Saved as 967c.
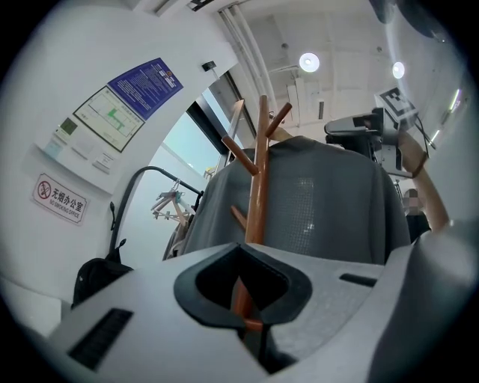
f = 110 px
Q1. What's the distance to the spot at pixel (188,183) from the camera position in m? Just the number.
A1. 1.15

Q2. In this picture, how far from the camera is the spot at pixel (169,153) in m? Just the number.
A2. 0.94

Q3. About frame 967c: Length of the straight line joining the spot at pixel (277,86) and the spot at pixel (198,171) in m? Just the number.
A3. 3.54

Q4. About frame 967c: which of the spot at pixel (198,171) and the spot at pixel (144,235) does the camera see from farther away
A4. spot at pixel (198,171)

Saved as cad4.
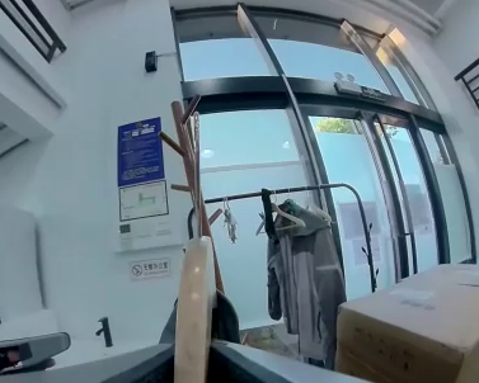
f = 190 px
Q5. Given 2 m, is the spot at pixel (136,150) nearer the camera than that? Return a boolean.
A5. True

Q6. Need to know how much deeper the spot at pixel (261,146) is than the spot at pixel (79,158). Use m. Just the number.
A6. 0.65

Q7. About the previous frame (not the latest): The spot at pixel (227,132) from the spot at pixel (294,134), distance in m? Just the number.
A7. 3.65

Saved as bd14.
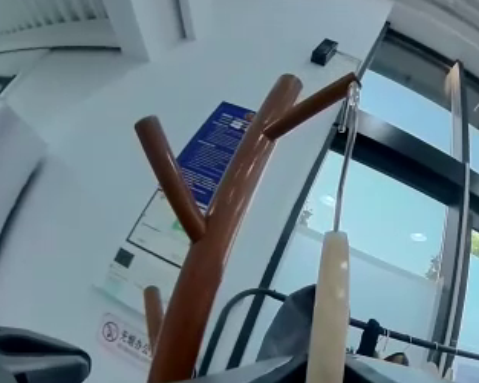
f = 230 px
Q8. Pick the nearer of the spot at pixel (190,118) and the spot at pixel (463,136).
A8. spot at pixel (190,118)

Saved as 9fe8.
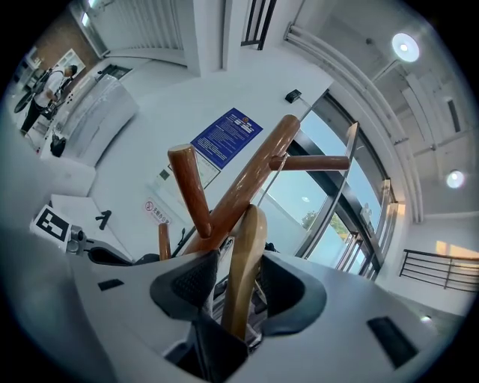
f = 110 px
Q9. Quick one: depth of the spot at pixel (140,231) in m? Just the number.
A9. 0.62

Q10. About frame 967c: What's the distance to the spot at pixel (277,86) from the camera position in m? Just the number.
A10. 2.61

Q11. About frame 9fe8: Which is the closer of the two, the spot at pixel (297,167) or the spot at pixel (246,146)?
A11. spot at pixel (297,167)

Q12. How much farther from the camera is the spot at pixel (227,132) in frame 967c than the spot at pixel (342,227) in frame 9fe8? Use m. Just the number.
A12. 0.78

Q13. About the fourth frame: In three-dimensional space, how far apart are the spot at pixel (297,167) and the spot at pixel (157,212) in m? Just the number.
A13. 0.83

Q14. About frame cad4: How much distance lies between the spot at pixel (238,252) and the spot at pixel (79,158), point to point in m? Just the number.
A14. 1.28

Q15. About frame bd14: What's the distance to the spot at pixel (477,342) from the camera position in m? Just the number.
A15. 0.64

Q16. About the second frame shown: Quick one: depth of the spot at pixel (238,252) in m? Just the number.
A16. 1.28

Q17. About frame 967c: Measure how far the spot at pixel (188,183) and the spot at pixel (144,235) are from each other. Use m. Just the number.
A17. 0.66

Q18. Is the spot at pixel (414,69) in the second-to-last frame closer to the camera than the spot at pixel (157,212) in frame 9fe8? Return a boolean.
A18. False

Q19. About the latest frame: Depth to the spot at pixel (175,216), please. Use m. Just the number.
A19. 0.66

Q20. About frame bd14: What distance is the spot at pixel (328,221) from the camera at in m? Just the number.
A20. 1.12

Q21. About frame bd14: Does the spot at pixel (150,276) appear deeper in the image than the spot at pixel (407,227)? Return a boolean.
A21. False

